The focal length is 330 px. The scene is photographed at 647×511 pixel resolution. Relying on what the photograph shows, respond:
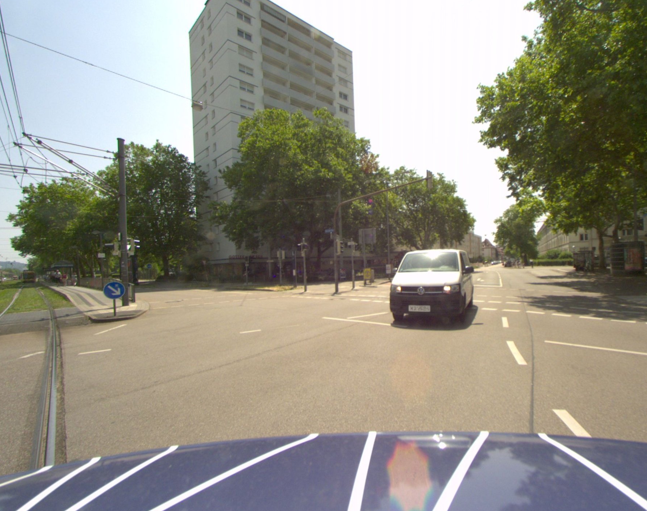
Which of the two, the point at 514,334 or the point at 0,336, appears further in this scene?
the point at 0,336

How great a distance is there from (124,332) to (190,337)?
2.40m

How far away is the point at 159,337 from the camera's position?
917cm

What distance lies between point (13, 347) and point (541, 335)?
12485 mm

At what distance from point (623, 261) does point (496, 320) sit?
24.0m

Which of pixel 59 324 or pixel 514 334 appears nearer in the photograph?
pixel 514 334

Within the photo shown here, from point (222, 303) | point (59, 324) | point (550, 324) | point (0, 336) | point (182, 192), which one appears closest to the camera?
point (550, 324)

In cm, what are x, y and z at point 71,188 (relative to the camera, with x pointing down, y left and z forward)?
(-1089, 4072, 6236)

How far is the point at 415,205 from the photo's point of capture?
57.2m

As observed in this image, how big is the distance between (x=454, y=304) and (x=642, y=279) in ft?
83.4

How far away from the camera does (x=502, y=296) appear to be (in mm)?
15111

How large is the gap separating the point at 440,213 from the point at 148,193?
43.4 m

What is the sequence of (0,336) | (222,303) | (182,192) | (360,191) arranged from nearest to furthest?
(0,336)
(222,303)
(360,191)
(182,192)

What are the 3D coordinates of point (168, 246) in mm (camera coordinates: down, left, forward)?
(-1184, 23052, 55034)

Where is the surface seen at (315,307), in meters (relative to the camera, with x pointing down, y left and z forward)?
(2.08, 0.21, 13.37)

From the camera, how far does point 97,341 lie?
9191 mm

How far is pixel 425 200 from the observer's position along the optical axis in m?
54.7

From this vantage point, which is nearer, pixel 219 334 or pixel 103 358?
pixel 103 358

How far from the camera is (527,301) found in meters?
13.1

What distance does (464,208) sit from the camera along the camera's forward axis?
51.0 metres

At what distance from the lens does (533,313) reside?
31.9 feet

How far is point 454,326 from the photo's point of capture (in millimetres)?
8231

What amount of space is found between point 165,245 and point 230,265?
400 inches
